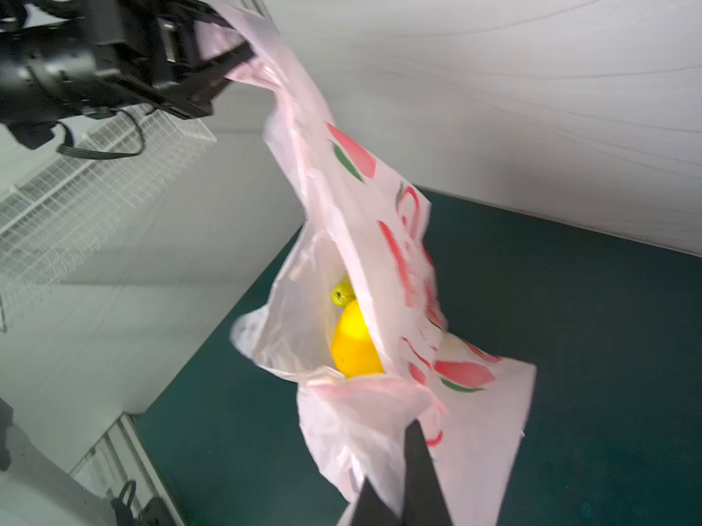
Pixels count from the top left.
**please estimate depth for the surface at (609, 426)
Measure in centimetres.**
About 41.3 centimetres

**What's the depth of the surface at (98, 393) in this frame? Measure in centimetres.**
About 75.3 centimetres

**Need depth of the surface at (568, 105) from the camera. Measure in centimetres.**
About 44.0 centimetres

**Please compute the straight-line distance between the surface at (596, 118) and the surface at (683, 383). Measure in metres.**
About 0.350 metres

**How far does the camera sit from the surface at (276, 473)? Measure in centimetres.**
About 58.6 centimetres

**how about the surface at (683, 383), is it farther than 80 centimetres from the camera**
No

